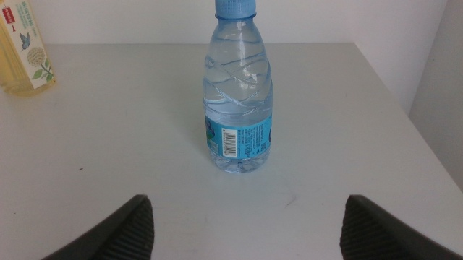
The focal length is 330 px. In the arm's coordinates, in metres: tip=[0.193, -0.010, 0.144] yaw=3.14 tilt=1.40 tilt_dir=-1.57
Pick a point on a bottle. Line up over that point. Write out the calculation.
Bottle: at (236, 80)
Where the gripper would land: below the image
Offset right in the image ≈ 0.000 m
Offset up in the image ≈ 0.165 m
Image right, in the arm's axes = (cos(yaw), sin(yaw)) = (cos(3.14), sin(3.14)) = (-1.000, 0.002)
Image up, in the arm's axes = (-sin(yaw), cos(yaw)) = (-0.002, -1.000)
Move = offset right * image right + offset up * image up = 0.000 * (-1.000, 0.002) + 0.165 * (-0.002, -1.000) = (0.000, -0.165) m
Target = tip + move = (0.193, -0.010) + (0.000, -0.165) = (0.193, -0.175) m
Distance to move = sqrt(0.000^2 + (-0.165)^2) = 0.165 m
Lined up before the move (within 0.02 m)? 0.165 >= 0.02, so no
